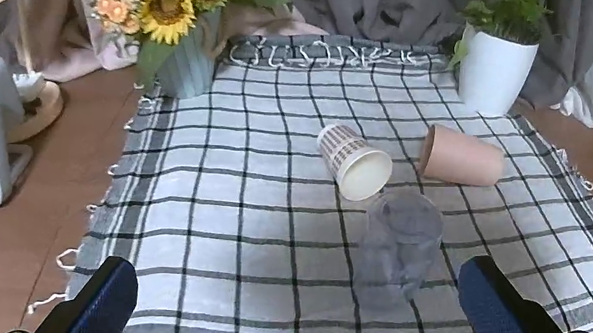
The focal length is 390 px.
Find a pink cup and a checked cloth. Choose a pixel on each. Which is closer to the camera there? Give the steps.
Pink cup: at (462, 156), depth ≈ 47.9 cm
Checked cloth: at (239, 264), depth ≈ 40.9 cm
Comparison: 40.9 < 47.9
Answer: checked cloth
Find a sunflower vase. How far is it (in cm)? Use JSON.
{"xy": [188, 67], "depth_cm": 63.5}
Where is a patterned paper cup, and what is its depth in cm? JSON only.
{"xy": [355, 162], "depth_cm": 45.4}
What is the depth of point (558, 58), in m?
0.621
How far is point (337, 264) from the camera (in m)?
0.412
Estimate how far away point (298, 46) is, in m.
0.770
